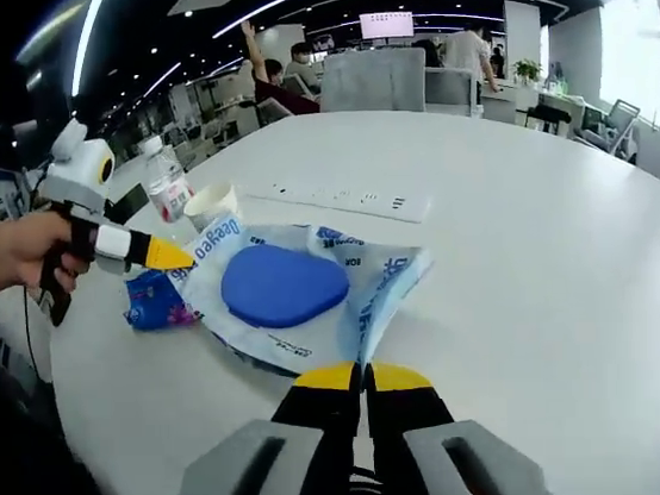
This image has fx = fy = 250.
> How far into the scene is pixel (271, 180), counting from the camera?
48.4 cm
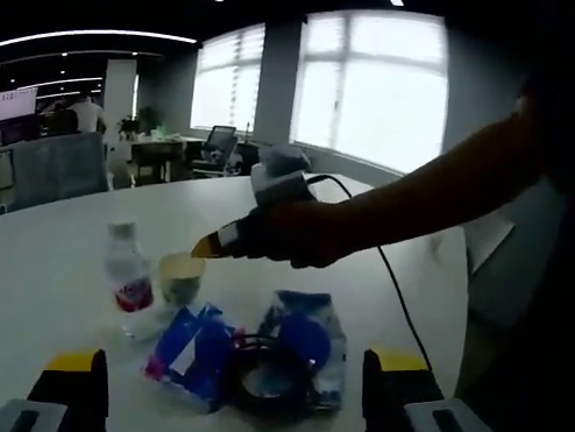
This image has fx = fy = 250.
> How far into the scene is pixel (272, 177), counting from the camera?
29.3 cm
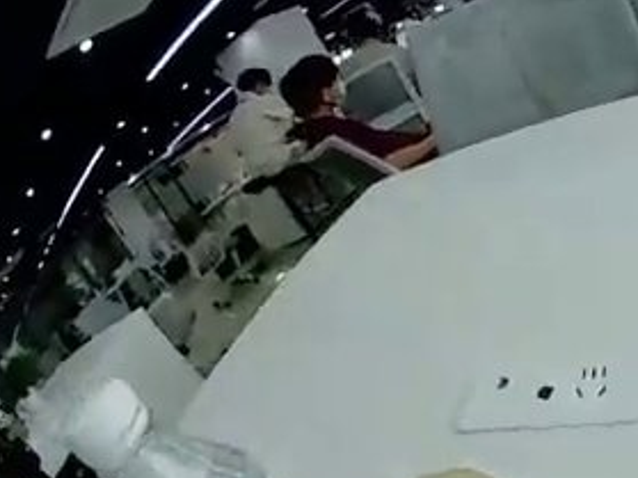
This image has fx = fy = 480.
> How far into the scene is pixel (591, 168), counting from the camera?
50.4 cm
